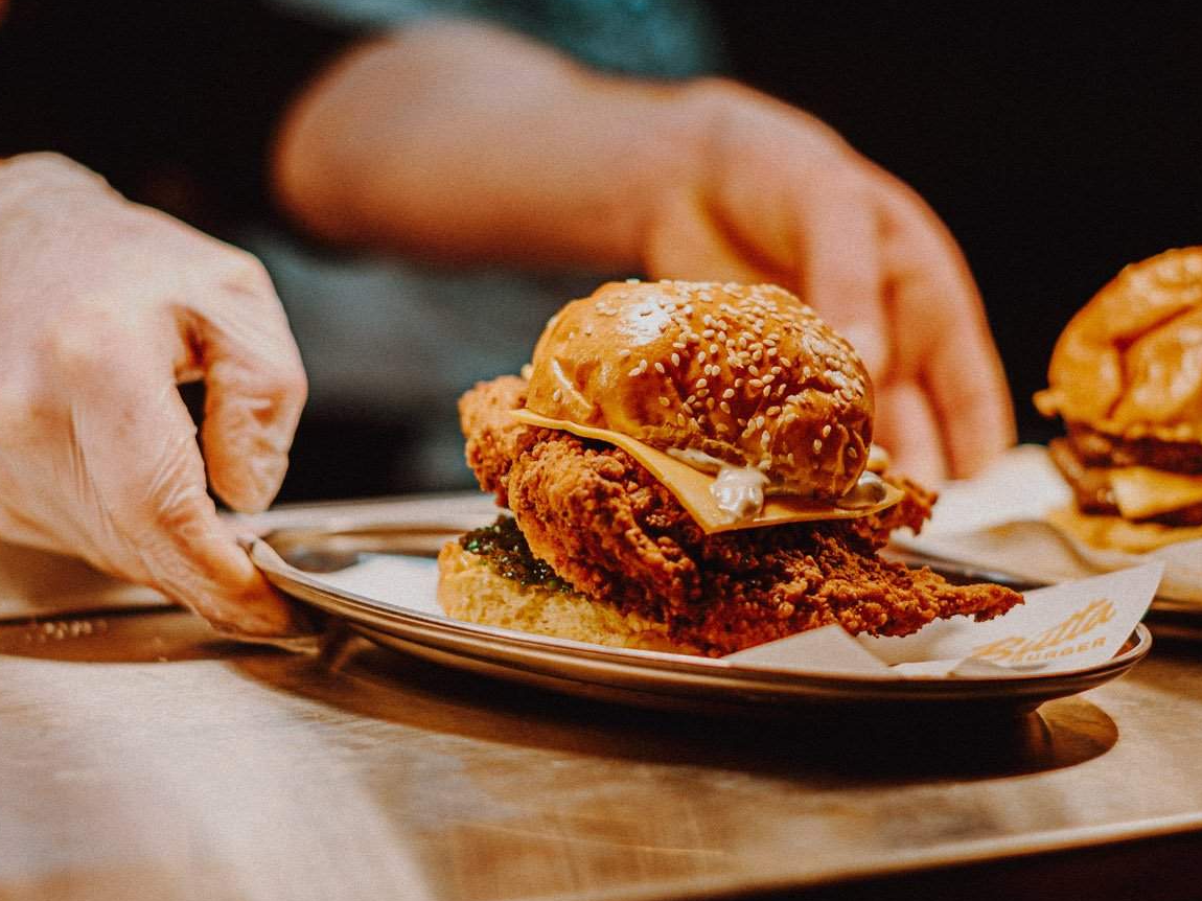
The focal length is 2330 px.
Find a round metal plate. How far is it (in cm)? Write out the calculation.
Position in the image: (669, 667)
Endpoints: (258, 564), (1131, 667)
Size in pixels = sqrt((1131 - 258)^2 + (667 - 564)^2) = 879 px
Real size ≈ 23.3 cm
Depth = focal length * real size / size in pixels = 2330 * 23.3 / 879 = 61.8 cm
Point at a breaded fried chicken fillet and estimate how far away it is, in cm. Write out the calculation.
Position in the image: (693, 562)
Endpoints: (466, 456), (1014, 605)
Size in pixels = sqrt((1014 - 466)^2 + (605 - 456)^2) = 568 px
Real size ≈ 15.6 cm
Depth = focal length * real size / size in pixels = 2330 * 15.6 / 568 = 64.0 cm
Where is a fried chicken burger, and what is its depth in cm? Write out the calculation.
Position in the image: (691, 483)
Endpoints: (468, 453), (1016, 595)
Size in pixels = sqrt((1016 - 468)^2 + (595 - 453)^2) = 566 px
Real size ≈ 15.7 cm
Depth = focal length * real size / size in pixels = 2330 * 15.7 / 566 = 64.6 cm
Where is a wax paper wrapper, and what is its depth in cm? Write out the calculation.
Position in the image: (836, 652)
Endpoints: (322, 581), (1125, 640)
Size in pixels = sqrt((1125 - 322)^2 + (640 - 581)^2) = 805 px
Real size ≈ 22.4 cm
Depth = focal length * real size / size in pixels = 2330 * 22.4 / 805 = 64.8 cm
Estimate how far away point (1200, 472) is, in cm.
78.5
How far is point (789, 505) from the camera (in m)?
0.653
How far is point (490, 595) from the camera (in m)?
0.664
